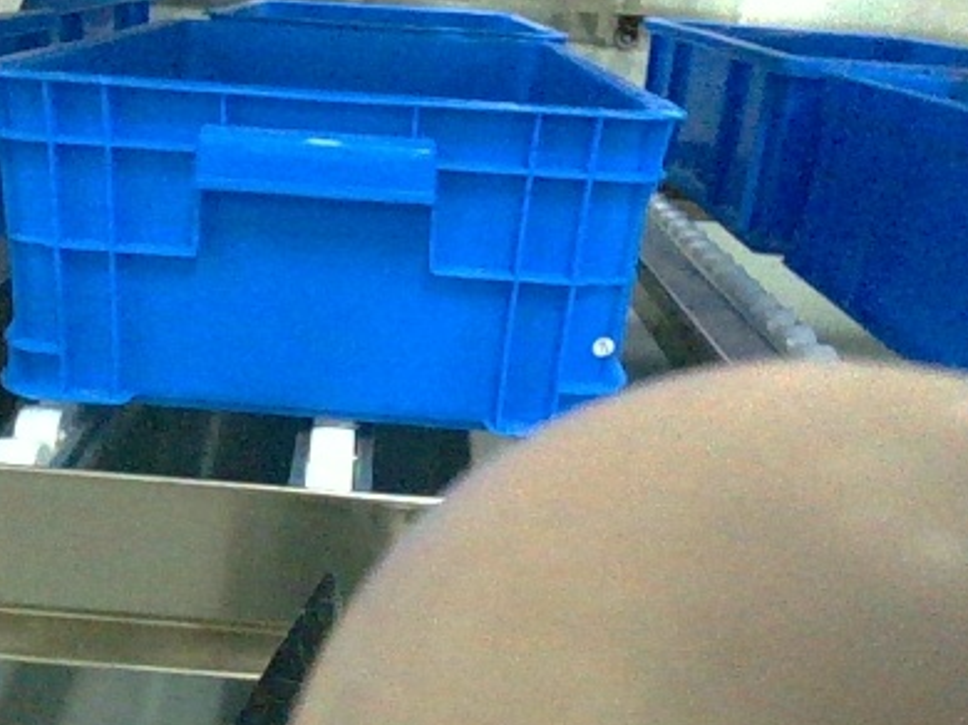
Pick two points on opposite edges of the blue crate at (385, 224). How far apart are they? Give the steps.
Actual span ≈ 29.6 cm
Endpoints: (7, 198), (638, 242)
Apparent span = √((638 - 7)² + (242 - 198)²) = 633 px
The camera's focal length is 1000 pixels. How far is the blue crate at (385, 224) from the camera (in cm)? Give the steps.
Depth = focal length × actual span / apparent span = 1000 × 29.6 / 633 = 46.8 cm
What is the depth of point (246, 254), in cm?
47.5
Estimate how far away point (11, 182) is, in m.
0.468
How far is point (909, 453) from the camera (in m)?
0.073
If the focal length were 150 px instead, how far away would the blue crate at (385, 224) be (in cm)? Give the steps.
Depth = focal length × actual span / apparent span = 150 × 29.6 / 633 = 7.0 cm
